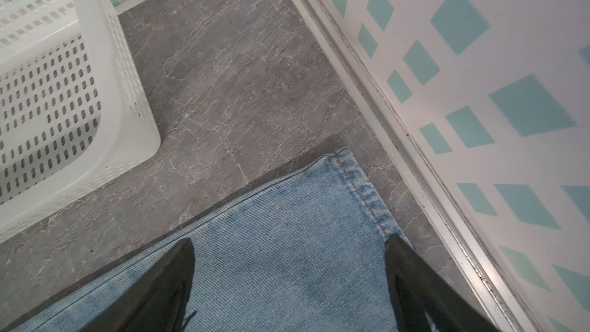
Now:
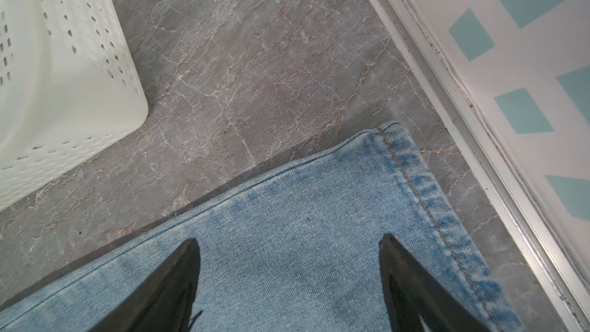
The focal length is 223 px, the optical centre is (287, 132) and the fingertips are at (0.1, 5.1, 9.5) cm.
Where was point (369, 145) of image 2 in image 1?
[328, 164]
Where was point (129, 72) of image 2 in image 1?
[147, 112]
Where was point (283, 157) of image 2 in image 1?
[269, 176]
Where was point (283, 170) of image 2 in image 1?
[267, 186]
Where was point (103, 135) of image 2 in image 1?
[128, 162]
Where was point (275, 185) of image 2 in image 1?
[261, 198]
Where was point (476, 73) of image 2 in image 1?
[408, 110]
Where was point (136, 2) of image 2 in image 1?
[151, 56]
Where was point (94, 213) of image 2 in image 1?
[106, 231]
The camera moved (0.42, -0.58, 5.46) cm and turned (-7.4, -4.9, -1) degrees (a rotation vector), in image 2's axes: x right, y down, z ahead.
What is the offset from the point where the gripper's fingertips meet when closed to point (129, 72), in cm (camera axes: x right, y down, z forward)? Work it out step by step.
Same point in image 1: (147, 112)
Lens distortion: small
Without the rotation = (147, 112) rotated by (7.4, 4.9, 1) degrees = (170, 82)
Parallax in x = 170 − 129 = 41 px
Pixels from centre = 170 − 287 = -117 px
Depth = (focal length × move right − pixels from centre × move ahead) / parallax = (223 × 0.42 − (-117) × 5.46) / 41 = (93.66 − (-638.82)) / 41 = 732.48 / 41 = 17.9 cm
Right of the camera ≈ -12.7 cm
Down from the camera ≈ -4.4 cm
From the fingertips = (right, down, depth) − fingertips = (-12.7, -4.4, 17.9) − (0.1, 5.1, 9.5) = (-12.8, -9.5, 8.4) cm
Between the fingers? no
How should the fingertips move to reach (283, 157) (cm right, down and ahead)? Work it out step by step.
Same point in image 1: (269, 176)
Lens distortion: small, but non-square pixels can throw off triangulation
Depth ≈ 16.9 cm
Right of the camera = (x − centre x) × depth / focal length = (283 − 287) × 16.9 / 223 = -0.3 cm
Down from the camera = (y − centre y) × depth / focal length = (157 − 132) × 16.9 / 223 = 1.9 cm
From the fingertips = (right, down, depth) − fingertips = (-0.3, 1.9, 16.9) − (0.1, 5.1, 9.5) = (-0.4, -3.2, 7.4) cm
Between the fingers? no
